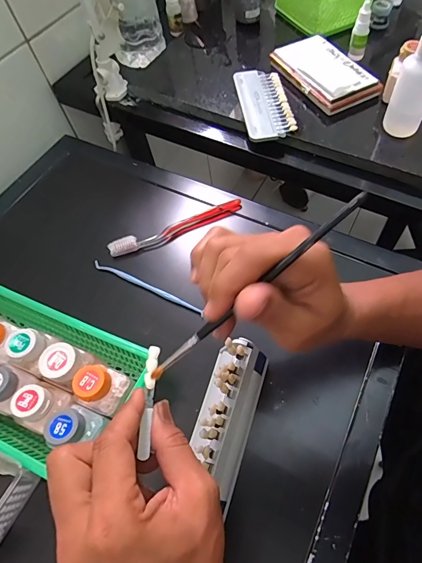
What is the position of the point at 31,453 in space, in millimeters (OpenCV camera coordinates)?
(-157, 156, 347)

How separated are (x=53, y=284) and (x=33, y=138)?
0.794 feet

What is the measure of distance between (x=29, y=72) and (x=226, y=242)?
545mm

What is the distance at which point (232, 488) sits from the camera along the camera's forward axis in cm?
33.9

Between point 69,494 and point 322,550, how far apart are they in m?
0.241

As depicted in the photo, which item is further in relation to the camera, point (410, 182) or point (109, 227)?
point (109, 227)

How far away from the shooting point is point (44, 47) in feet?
1.971

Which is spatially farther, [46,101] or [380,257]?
[46,101]

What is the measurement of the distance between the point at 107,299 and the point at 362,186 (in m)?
0.421

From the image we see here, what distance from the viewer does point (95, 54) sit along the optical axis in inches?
21.68

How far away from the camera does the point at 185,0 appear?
0.674 meters

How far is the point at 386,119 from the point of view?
0.450m

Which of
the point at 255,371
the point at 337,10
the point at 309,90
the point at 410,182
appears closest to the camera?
the point at 255,371

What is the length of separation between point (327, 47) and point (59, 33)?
0.410 meters

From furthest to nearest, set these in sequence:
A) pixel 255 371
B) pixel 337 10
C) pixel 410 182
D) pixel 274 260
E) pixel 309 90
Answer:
1. pixel 337 10
2. pixel 309 90
3. pixel 410 182
4. pixel 255 371
5. pixel 274 260

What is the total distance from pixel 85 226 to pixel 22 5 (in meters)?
0.304

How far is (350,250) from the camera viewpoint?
0.461 meters

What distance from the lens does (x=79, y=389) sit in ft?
1.106

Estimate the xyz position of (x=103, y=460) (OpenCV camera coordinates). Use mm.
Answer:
(-59, 103, 213)

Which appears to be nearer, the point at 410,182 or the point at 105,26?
the point at 410,182

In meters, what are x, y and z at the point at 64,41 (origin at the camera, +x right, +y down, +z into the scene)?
(-0.217, -0.370, 0.600)

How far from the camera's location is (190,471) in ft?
0.766

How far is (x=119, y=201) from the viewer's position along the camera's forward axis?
22.90 inches
